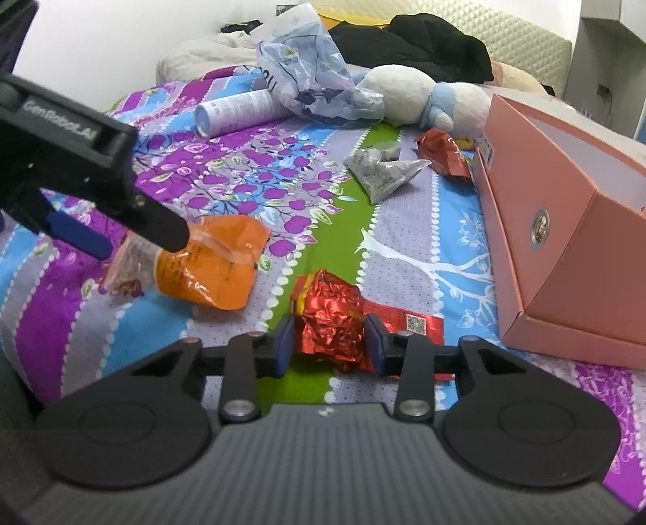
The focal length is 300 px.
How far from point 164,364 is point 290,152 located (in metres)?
0.345

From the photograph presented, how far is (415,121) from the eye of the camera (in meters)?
0.455

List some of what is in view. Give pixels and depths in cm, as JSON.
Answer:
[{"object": "pink box", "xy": [565, 226], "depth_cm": 12.5}, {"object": "crumpled red foil packet", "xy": [331, 319], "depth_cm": 13.8}, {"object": "plastic bag", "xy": [311, 69], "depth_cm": 47.9}]

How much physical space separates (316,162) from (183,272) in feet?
0.791

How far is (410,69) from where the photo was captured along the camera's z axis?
0.429m

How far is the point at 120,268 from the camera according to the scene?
0.167 metres

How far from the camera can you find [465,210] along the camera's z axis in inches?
11.84

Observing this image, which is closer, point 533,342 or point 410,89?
point 533,342

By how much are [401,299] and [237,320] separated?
110 millimetres

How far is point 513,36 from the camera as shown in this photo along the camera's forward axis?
4.105 ft

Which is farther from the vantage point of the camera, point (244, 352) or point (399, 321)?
point (399, 321)

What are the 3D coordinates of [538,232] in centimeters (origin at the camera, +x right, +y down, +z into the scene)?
(13.6, -1.1, 15.9)

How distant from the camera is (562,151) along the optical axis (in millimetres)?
136

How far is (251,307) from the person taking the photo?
0.595 ft

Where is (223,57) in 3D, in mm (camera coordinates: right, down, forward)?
(-300, -553, 697)

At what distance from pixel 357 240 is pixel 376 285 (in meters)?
0.048

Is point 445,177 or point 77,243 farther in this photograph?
point 445,177

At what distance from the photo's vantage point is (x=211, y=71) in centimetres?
60.5
